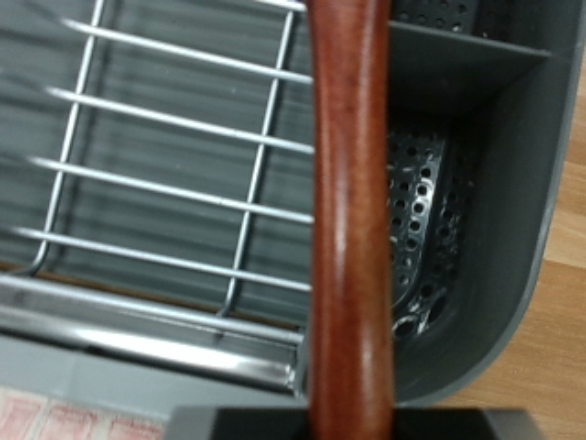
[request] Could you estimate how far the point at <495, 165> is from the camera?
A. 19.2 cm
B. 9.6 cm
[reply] A
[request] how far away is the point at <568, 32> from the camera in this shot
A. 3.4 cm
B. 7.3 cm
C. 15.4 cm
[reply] C
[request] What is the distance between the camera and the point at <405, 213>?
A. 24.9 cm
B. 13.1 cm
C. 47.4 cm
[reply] A
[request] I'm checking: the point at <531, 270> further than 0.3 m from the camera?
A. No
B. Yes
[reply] A
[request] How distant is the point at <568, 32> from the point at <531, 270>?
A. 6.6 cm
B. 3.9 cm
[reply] A
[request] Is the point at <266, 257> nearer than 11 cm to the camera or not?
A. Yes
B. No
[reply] B
